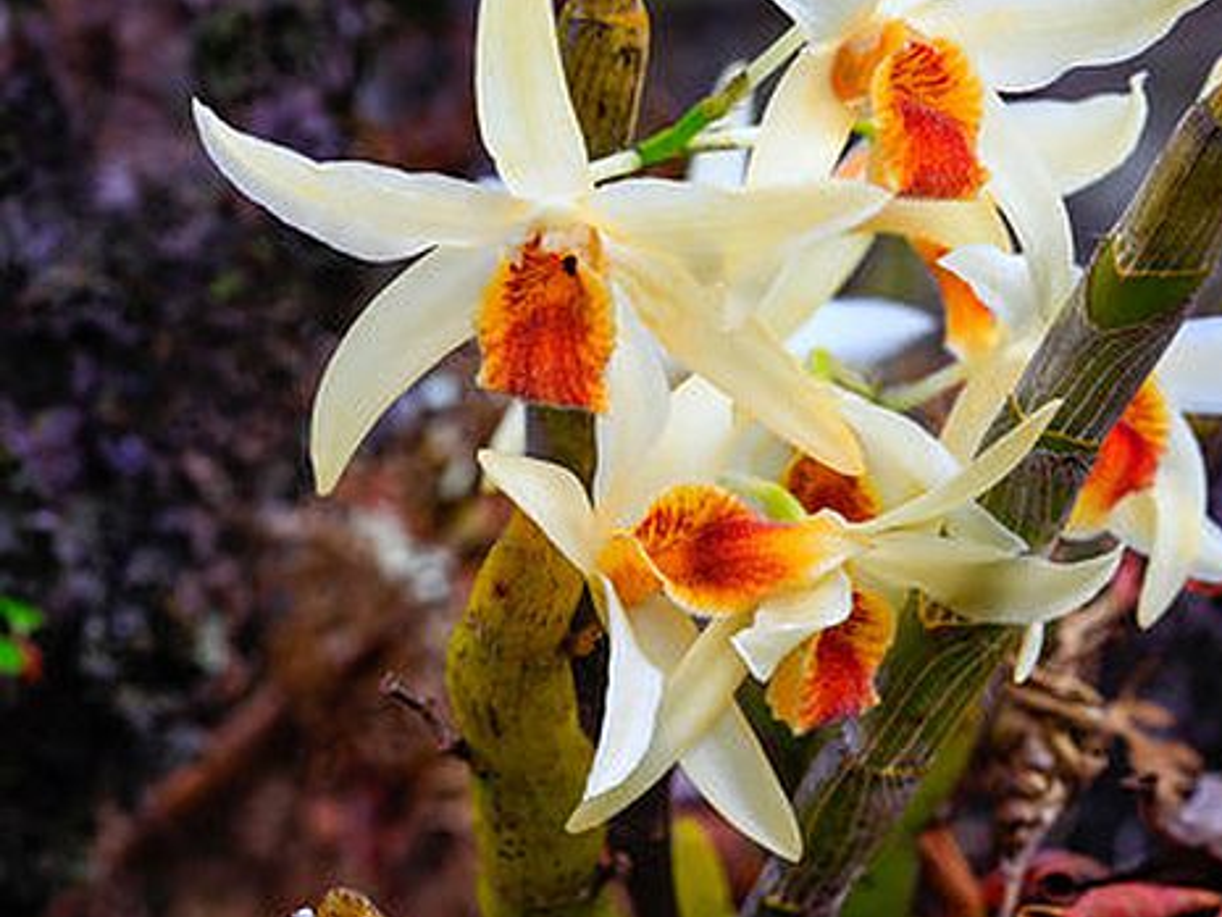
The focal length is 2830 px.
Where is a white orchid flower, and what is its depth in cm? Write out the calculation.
Location: (542, 248)
Opposite edges: (206, 148), (826, 390)
Apparent span = √((826 − 206)² + (390 − 148)²) = 666 px
Real span ≈ 5.6 cm
Depth = focal length × real span ÷ apparent span = 2830 × 5.6 ÷ 666 = 23.8 cm
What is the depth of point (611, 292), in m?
0.240
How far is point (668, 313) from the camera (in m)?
0.242
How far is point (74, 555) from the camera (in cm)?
35.9
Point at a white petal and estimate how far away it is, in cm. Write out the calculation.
Location: (358, 198)
Opposite edges: (201, 143), (508, 235)
Apparent span = √((508 − 201)² + (235 − 143)²) = 320 px
Real span ≈ 2.7 cm
Depth = focal length × real span ÷ apparent span = 2830 × 2.7 ÷ 320 = 23.9 cm
